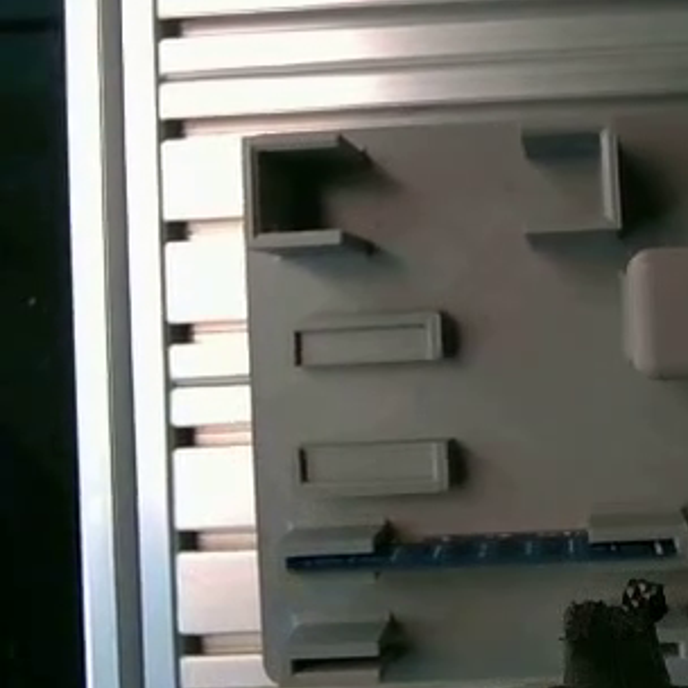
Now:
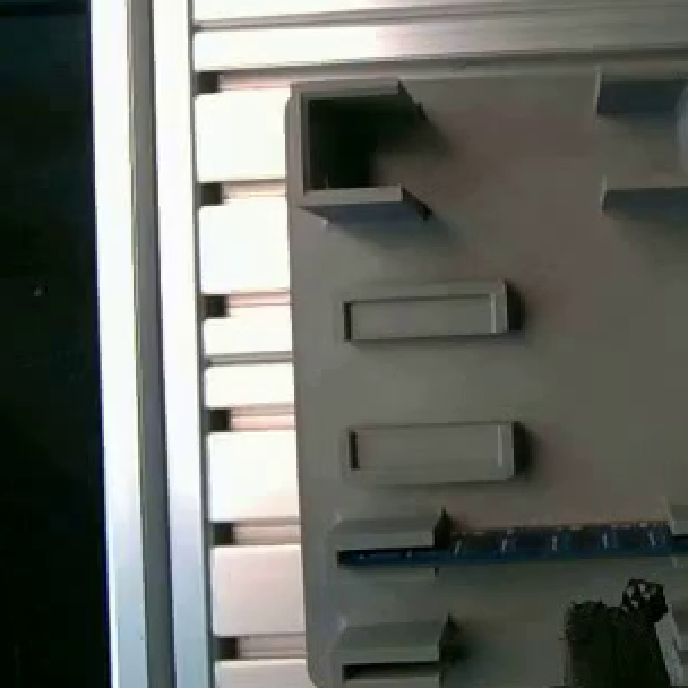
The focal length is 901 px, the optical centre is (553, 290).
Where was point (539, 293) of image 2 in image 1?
[474, 322]
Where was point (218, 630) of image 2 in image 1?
[183, 629]
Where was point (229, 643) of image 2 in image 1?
[194, 641]
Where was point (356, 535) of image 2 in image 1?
[305, 542]
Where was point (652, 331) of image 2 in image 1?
[576, 356]
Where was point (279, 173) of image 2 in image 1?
[238, 211]
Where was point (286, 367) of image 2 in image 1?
[244, 389]
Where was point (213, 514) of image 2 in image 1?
[179, 523]
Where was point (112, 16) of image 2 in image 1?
[85, 68]
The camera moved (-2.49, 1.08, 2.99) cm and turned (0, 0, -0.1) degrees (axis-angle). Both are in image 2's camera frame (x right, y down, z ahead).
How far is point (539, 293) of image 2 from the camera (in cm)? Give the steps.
Match in image 1: (474, 322)
Lens distortion: small
Without the rotation = (474, 322) rotated by (0, 0, 0.1) degrees = (474, 322)
Disparity in x = 474 − 539 = -65 px
Pixels from centre = 474 − 553 = -79 px
Depth = (focal length × move right − pixels from centre × move ahead) ÷ disparity = (901 × (-2.49) − (-79) × 2.99) ÷ (-65) = (-2243.49 − (-236.21)) ÷ (-65) = -2007.28 ÷ (-65) = 30.9 cm
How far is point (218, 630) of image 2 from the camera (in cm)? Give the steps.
Match in image 1: (183, 629)
Lens distortion: small
Without the rotation = (183, 629) rotated by (0, 0, 0.1) degrees = (182, 628)
Disparity in x = 182 − 218 = -36 px
Pixels from centre = 182 − 553 = -371 px
Depth = (focal length × move right − pixels from centre × move ahead) ÷ disparity = (901 × (-2.49) − (-371) × 2.99) ÷ (-36) = (-2243.49 − (-1109.29)) ÷ (-36) = -1134.2 ÷ (-36) = 31.5 cm
